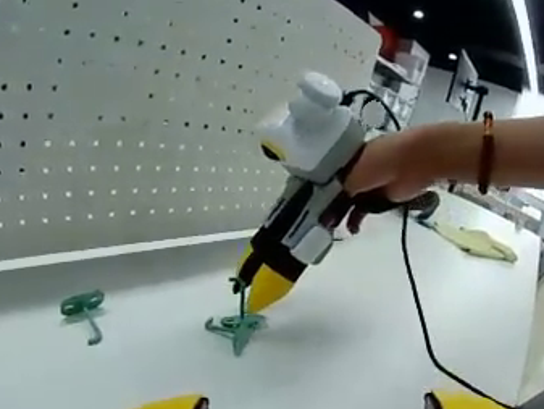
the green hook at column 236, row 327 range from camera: 28.3 cm
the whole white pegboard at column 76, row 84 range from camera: 26.9 cm
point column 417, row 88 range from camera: 446.7 cm
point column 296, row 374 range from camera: 25.7 cm
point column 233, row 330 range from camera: 28.6 cm
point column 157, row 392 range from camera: 20.6 cm
